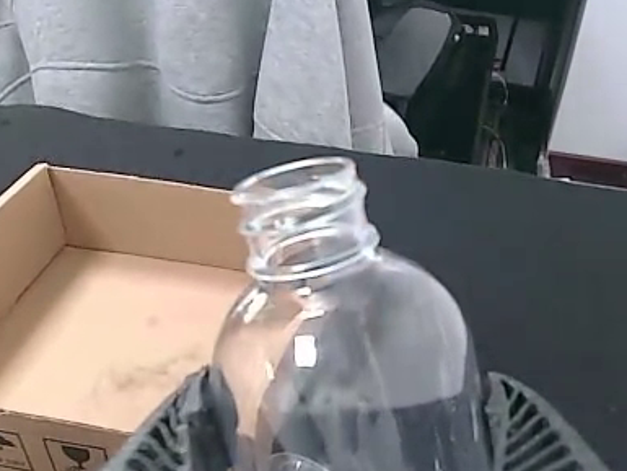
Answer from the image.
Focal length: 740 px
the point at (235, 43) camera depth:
26.7 inches
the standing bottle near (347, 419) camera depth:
4.6 inches
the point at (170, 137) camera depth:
21.0 inches
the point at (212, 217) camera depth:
15.9 inches
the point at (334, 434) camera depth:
4.6 inches
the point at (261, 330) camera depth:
4.9 inches
